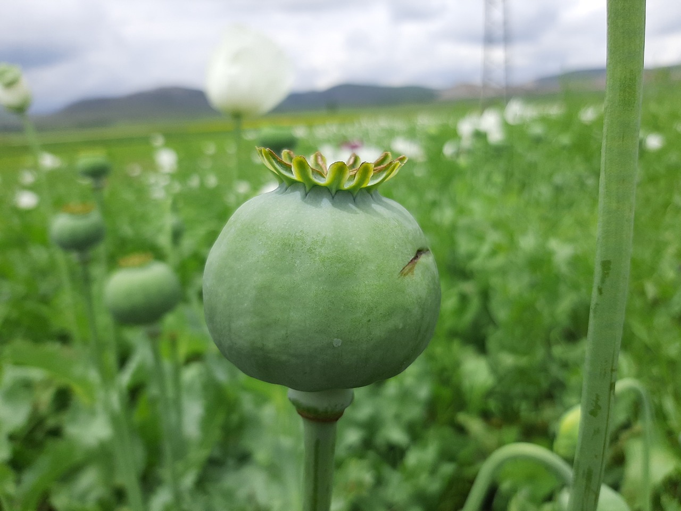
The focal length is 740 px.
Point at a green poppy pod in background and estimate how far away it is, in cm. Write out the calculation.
Position in the image: (141, 290)
Opposite edges: (106, 304), (176, 277)
Size in pixels = √((176 - 106)² + (304 - 277)²) = 75 px
Real size ≈ 4.3 cm
Depth = focal length · real size / size in pixels = 740 · 4.3 / 75 = 42.4 cm
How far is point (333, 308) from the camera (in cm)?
24.0
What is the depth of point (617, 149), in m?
0.23
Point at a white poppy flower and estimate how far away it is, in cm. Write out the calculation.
Position in the image: (247, 73)
Opposite edges: (233, 114), (260, 34)
Size in pixels = √((260 - 233)² + (114 - 34)²) = 84 px
Real size ≈ 5.8 cm
Depth = focal length · real size / size in pixels = 740 · 5.8 / 84 = 51.1 cm
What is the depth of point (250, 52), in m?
0.49
